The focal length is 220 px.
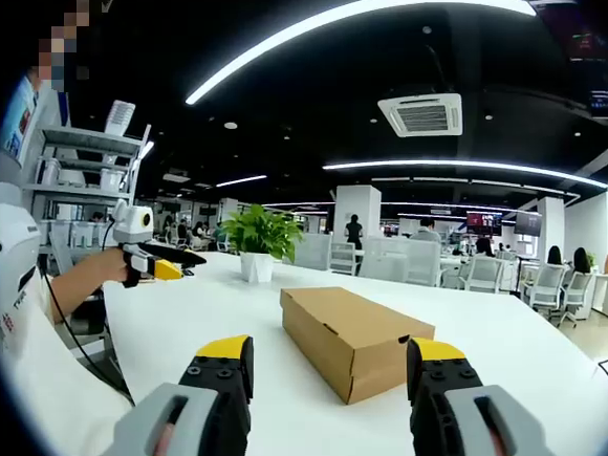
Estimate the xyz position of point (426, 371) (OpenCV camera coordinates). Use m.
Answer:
(0.048, 0.057, 0.064)

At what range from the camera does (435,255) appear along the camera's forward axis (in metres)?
1.06

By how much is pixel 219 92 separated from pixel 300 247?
90.98 inches

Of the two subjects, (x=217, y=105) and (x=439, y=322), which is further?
(x=217, y=105)

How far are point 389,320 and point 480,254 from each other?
2636 mm

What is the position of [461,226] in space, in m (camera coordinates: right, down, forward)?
(3.730, -0.076, 4.284)

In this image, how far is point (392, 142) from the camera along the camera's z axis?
3.23 m

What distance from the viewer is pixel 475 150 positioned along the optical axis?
2.71 m

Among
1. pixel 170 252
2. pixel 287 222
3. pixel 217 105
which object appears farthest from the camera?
pixel 217 105

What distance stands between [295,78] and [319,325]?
2634 mm

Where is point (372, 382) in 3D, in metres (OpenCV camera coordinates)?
(0.086, 0.201, 0.227)

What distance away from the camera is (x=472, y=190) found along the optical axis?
437.3 cm

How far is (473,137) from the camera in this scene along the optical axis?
7.949ft

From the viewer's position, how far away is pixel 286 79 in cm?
216.0

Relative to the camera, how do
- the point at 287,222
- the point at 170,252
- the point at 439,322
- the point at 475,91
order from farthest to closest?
the point at 475,91, the point at 287,222, the point at 439,322, the point at 170,252

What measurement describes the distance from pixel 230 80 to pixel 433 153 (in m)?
3.38

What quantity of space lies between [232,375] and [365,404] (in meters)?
0.25

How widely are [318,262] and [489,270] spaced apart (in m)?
2.07

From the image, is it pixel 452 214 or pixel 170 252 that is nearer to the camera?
pixel 170 252

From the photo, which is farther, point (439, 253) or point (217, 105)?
point (217, 105)

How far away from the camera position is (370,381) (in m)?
0.23

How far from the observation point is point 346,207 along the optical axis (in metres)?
5.01

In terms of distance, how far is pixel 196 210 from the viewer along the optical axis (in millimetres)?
5377
